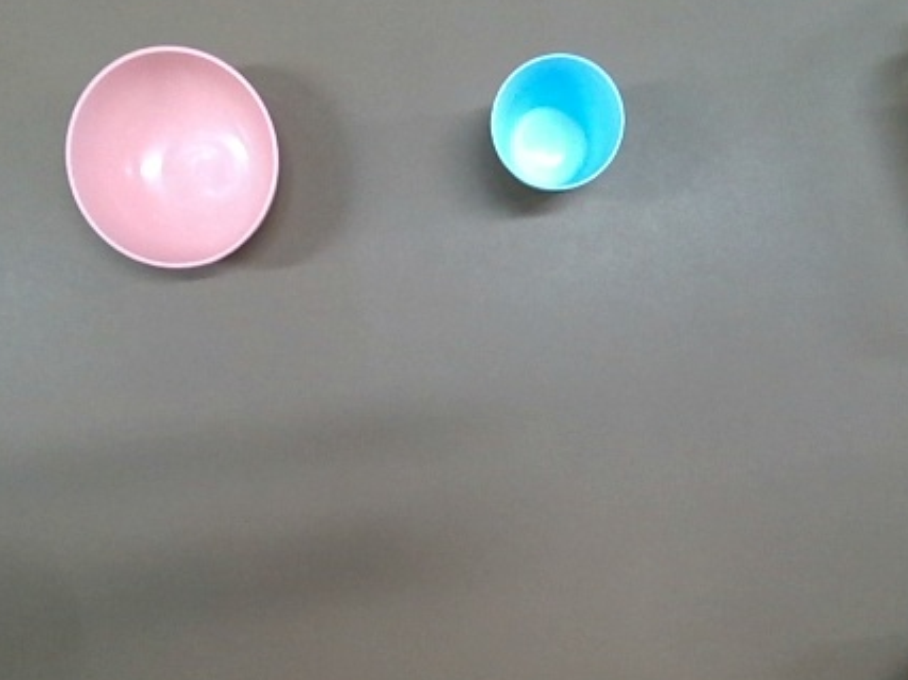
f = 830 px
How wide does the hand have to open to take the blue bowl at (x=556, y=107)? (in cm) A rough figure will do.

8 cm

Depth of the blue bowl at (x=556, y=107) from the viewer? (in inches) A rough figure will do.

About 21 in from the camera.

